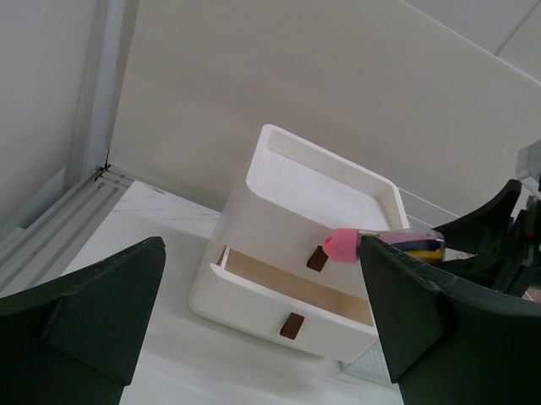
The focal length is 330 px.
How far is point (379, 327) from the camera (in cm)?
12.5
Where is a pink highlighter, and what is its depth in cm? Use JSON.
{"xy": [425, 245], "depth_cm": 35.3}
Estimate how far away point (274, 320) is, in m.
0.445
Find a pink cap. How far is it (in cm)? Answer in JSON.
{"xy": [341, 245], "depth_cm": 38.3}
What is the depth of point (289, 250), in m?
0.451
